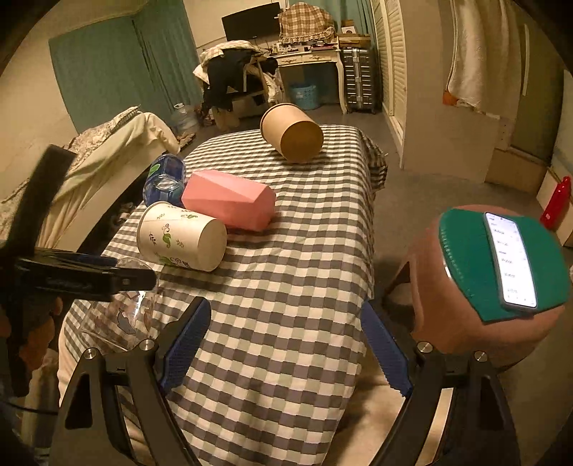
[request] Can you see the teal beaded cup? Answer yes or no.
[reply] No
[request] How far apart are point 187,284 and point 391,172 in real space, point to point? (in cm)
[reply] About 126.3cm
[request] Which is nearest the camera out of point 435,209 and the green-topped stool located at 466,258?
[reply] The green-topped stool located at 466,258
